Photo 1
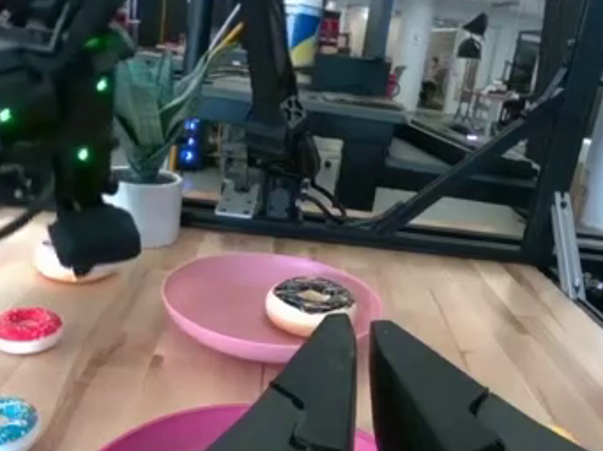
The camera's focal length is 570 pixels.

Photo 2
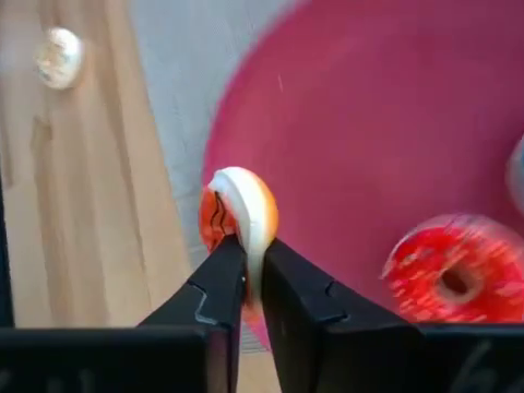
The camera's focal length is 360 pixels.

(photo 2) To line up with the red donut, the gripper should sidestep right.
